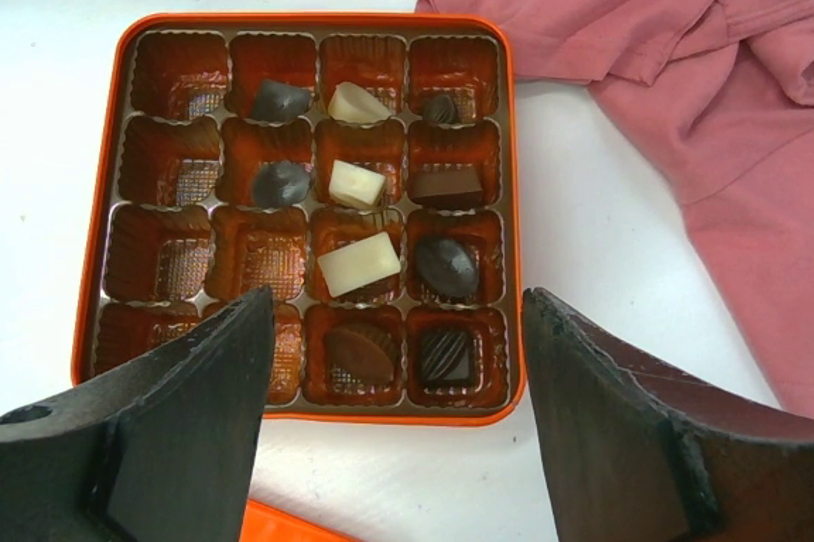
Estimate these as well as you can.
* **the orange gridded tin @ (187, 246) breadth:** 18 cm
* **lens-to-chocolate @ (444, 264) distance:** 29 cm
